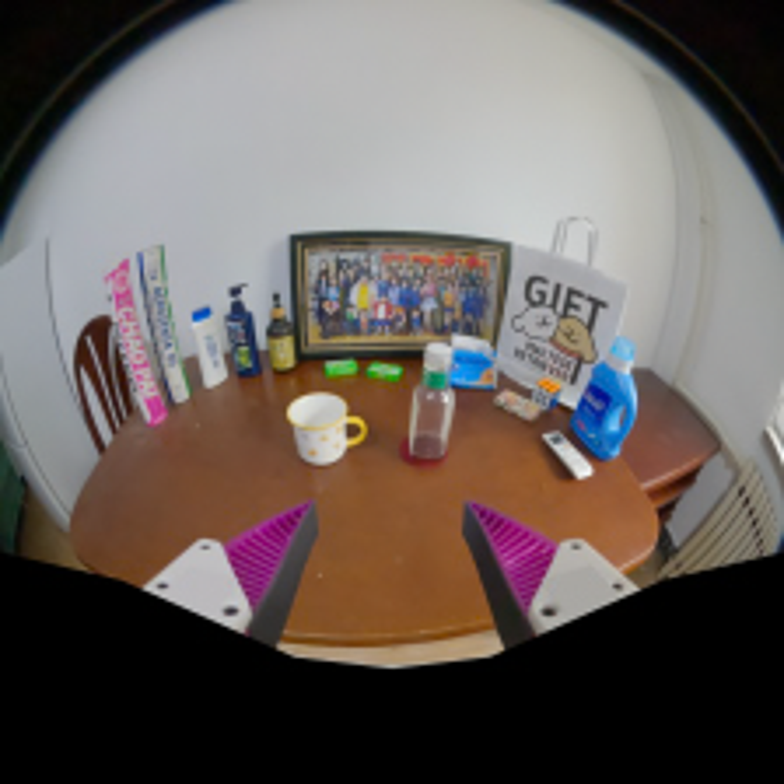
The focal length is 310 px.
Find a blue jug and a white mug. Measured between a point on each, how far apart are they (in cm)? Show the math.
Blue jug: at (607, 400), depth ≈ 49.6 cm
White mug: at (323, 428), depth ≈ 45.7 cm
Difference across the image ≈ 53.0 cm
Depth difference = 49.6 - 45.7 = 3.9 cm
Total distance = √(difference across the image² + depth difference²) = √(53.0² + 3.9²) = 53.1 cm
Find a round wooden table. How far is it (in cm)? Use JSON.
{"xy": [351, 526], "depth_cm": 40.4}
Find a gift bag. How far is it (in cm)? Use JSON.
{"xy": [565, 313], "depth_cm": 60.7}
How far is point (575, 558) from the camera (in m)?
0.078
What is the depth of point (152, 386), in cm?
51.0
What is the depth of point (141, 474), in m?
0.419
